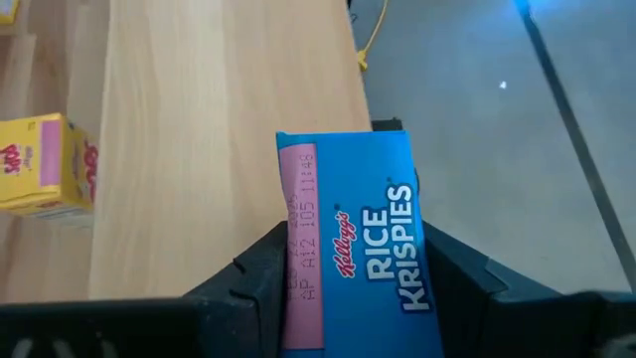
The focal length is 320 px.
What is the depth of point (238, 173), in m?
0.229
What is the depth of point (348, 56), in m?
0.271
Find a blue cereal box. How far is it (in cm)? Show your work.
Pixel: (361, 302)
Edge pixels: (288, 247), (423, 243)
Size in the image = √((423 − 288)² + (247 − 243)²) = 135 px
True size ≈ 3.7 cm
Depth = focal length × true size / size in the image = 320 × 3.7 / 135 = 8.8 cm
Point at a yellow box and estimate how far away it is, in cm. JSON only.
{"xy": [50, 153], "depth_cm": 24.1}
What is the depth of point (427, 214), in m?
1.297
